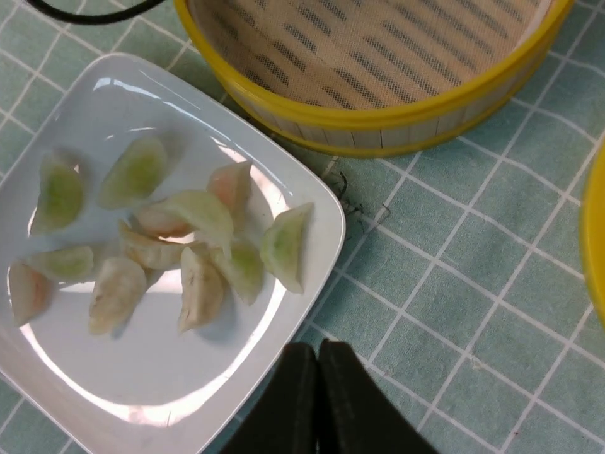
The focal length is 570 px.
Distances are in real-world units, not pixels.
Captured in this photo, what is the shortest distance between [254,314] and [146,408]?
97 millimetres

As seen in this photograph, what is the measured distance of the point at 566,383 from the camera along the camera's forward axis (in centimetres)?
35.0

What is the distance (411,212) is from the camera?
38.3 cm

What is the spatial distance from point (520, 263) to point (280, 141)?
7.12 inches

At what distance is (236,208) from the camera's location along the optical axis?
38.8 cm

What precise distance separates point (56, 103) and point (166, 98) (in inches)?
3.83

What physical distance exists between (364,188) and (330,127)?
0.066 m

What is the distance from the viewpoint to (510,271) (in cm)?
36.6

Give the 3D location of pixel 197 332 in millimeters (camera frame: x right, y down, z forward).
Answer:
(-71, 72, 386)

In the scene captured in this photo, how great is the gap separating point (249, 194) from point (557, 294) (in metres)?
0.208

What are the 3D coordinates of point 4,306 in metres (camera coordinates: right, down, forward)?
(-0.215, 0.057, 0.411)

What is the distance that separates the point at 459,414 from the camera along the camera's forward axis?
35.6 centimetres

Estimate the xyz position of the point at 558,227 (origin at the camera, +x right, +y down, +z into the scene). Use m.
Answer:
(0.162, 0.001, 0.366)

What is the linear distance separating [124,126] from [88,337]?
15.4 centimetres

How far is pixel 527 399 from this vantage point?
35.2 centimetres

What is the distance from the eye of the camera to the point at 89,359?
0.397 meters

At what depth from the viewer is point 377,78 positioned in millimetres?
376

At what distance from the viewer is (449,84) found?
0.367m
